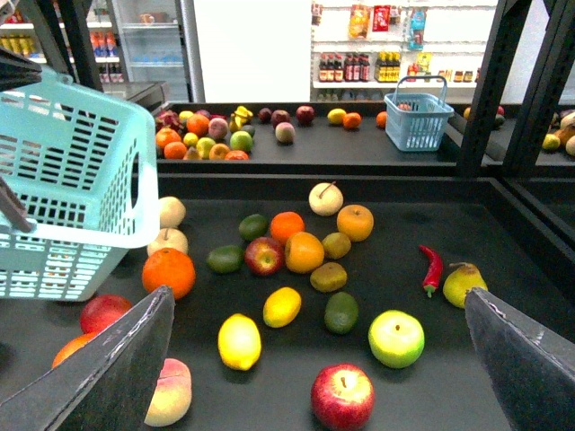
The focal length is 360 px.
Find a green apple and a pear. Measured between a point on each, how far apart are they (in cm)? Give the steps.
Green apple: pixel (395, 338), depth ~ 53.9 cm
Pear: pixel (463, 284), depth ~ 65.1 cm
Offset in the image plane ~ 16.9 cm
Depth offset = 65.1 - 53.9 = 11.2 cm
Total distance = sqrt(offset in the image plane**2 + depth offset**2) = sqrt(16.9**2 + 11.2**2) = 20.3 cm
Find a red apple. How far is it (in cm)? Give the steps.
Location: (343, 396)
Opposite edges: (311, 396), (374, 396)
Size in the image = 374 - 311 = 63 px
Physical size ~ 8.1 cm
Depth = focal length * physical size / size in the image = 360 * 8.1 / 63 = 46.3 cm
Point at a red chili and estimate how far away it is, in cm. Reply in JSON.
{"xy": [431, 268], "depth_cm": 72.9}
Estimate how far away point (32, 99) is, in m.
0.577
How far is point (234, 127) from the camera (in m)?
1.600
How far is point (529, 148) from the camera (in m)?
0.983
